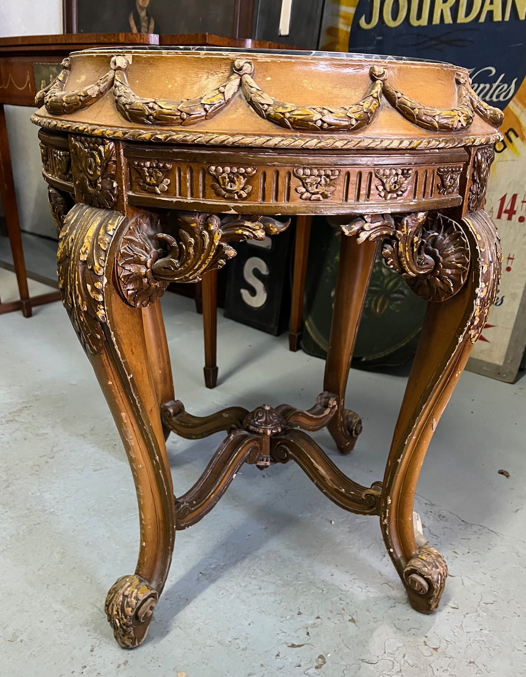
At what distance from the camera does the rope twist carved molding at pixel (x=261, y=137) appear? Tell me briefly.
I'd say 84.0cm.
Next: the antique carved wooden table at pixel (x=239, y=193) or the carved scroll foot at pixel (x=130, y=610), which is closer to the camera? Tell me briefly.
Looks like the antique carved wooden table.
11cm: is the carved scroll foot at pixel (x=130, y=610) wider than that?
No
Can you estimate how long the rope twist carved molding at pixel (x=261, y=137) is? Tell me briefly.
49.6cm end to end.
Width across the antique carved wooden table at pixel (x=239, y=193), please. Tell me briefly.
About 68.7cm across.
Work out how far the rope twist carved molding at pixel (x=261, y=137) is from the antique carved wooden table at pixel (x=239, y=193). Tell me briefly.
Just about 6.7cm.
